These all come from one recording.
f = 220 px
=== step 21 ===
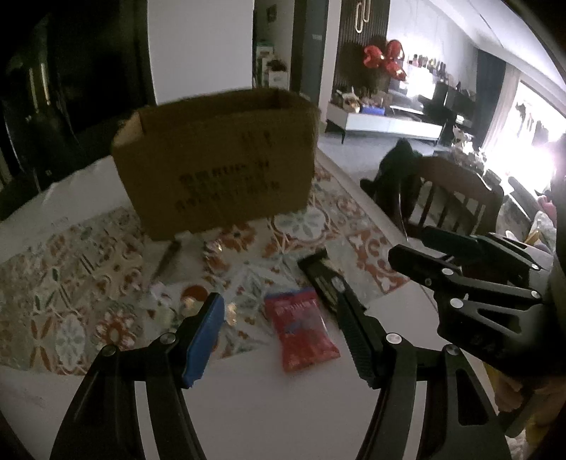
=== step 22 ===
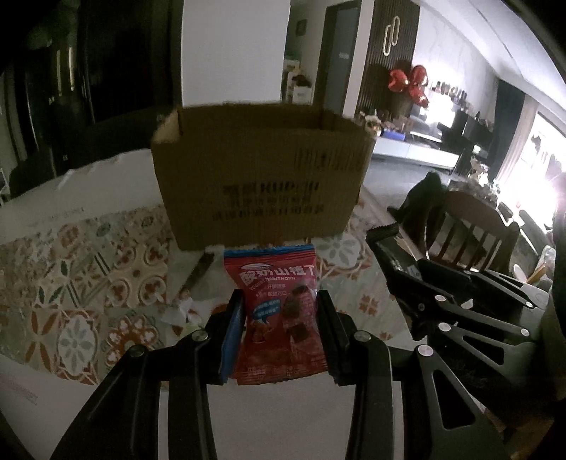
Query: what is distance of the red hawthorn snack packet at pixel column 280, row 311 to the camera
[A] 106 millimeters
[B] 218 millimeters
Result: [A] 106 millimeters
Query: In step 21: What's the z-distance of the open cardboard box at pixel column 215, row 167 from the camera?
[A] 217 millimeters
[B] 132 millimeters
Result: [A] 217 millimeters
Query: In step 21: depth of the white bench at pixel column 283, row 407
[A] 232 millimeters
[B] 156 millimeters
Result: [B] 156 millimeters
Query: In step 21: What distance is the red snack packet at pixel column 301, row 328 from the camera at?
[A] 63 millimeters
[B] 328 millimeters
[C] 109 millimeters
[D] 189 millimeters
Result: [D] 189 millimeters
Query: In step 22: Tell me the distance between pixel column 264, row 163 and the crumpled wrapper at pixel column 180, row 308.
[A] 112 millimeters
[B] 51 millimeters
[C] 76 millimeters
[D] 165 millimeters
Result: [D] 165 millimeters
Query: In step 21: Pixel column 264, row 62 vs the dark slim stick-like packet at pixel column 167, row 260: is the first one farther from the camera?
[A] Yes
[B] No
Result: [A] Yes
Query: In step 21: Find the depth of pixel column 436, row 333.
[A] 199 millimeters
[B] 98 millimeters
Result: [A] 199 millimeters
